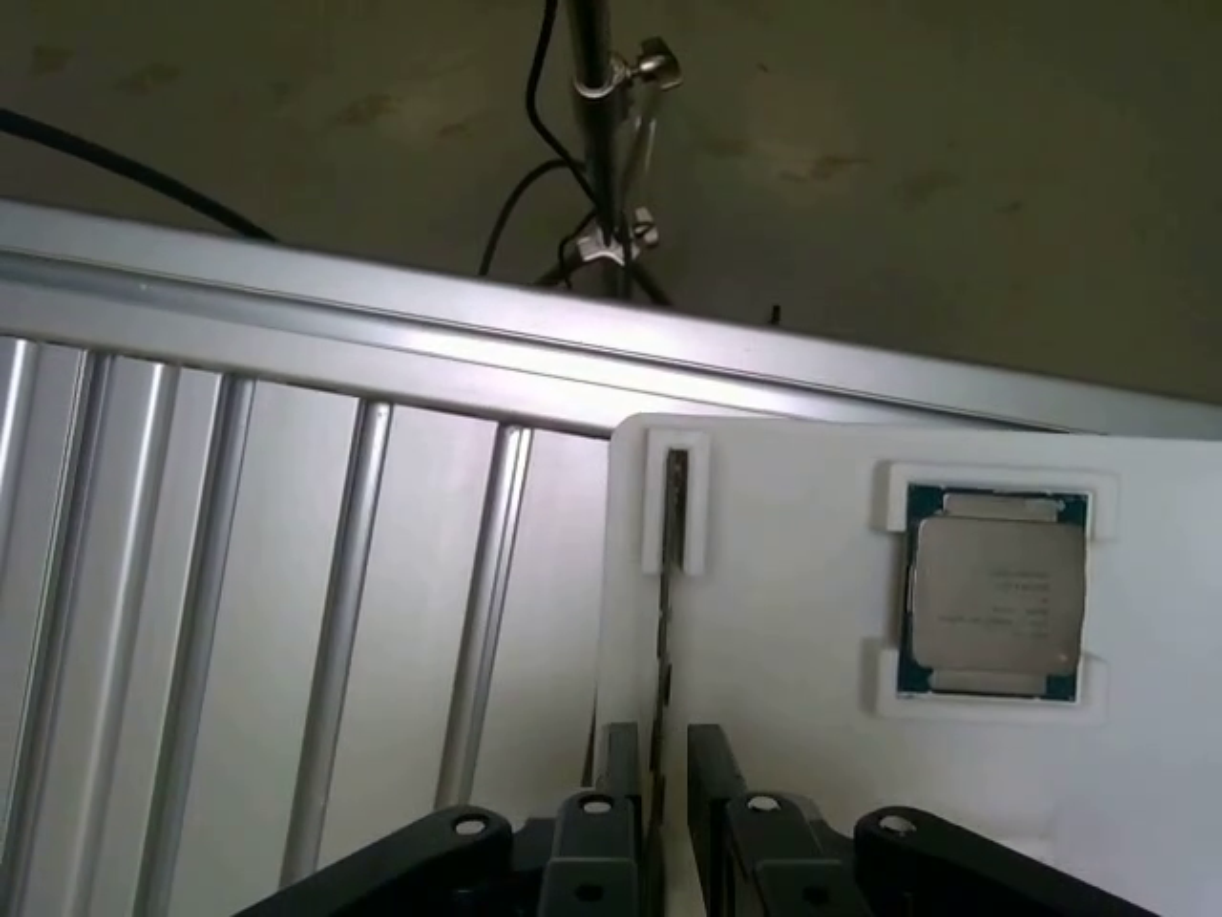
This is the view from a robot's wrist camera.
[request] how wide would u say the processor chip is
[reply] 4 centimeters
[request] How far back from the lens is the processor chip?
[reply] 19 centimeters
